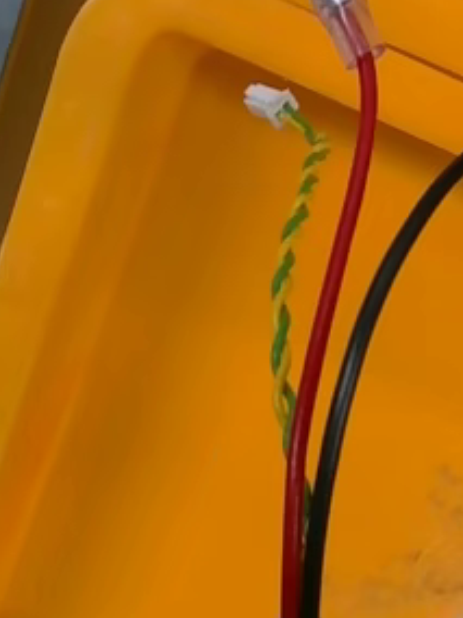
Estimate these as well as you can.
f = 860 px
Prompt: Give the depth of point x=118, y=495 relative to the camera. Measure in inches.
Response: 12.1 in

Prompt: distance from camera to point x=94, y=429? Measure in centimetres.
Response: 30.0 cm

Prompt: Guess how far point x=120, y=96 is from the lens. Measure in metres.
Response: 0.199 m

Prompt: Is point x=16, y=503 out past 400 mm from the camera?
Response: No

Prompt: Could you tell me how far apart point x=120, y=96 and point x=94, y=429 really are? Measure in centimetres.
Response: 13.7 cm

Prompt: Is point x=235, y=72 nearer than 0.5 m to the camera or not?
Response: Yes

